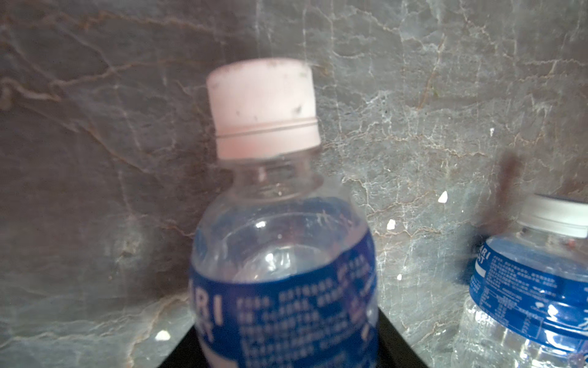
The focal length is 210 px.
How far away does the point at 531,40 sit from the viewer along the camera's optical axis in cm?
14.7

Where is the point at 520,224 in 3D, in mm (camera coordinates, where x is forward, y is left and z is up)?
(153, -170, -29)

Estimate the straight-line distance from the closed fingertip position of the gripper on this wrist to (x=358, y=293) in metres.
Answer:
0.041

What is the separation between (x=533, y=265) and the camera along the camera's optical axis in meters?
0.137

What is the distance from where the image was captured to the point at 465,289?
189 mm

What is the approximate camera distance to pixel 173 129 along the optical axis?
0.086 metres

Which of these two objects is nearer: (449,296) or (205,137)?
(205,137)

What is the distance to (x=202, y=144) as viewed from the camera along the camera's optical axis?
9.1 centimetres

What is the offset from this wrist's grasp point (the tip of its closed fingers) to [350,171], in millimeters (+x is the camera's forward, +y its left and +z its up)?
(25, -35, 57)

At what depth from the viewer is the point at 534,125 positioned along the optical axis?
0.170 m

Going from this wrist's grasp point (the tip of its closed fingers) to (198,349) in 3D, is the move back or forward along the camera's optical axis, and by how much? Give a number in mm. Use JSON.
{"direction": "back", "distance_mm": 33}

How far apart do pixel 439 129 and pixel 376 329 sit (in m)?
0.124

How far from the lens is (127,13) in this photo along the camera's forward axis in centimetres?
7.4

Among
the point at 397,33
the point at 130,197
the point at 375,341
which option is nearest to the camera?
the point at 375,341

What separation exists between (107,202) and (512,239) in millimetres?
253

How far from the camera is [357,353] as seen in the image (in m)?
0.059

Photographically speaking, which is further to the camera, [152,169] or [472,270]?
[472,270]

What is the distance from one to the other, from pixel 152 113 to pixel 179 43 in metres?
0.028

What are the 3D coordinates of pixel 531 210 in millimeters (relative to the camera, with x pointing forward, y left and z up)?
(147, -171, -18)

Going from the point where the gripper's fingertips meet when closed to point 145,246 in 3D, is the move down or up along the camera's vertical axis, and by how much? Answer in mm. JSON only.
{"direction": "up", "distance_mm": 24}

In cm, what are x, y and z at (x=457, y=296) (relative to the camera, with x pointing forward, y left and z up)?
(18.7, -14.9, -9.6)

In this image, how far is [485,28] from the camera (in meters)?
0.131

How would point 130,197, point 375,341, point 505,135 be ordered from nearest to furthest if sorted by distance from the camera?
point 375,341
point 130,197
point 505,135

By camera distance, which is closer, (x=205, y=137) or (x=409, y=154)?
(x=205, y=137)

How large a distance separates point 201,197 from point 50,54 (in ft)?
0.218

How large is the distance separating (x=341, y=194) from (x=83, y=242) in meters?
0.120

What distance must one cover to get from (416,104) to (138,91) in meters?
0.143
